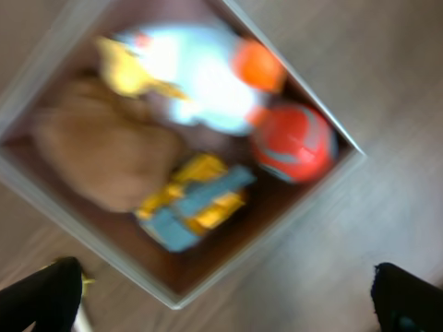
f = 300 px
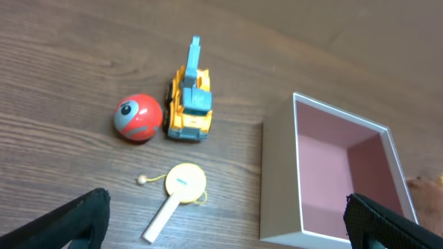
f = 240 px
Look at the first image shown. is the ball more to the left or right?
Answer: right
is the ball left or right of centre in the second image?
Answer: left
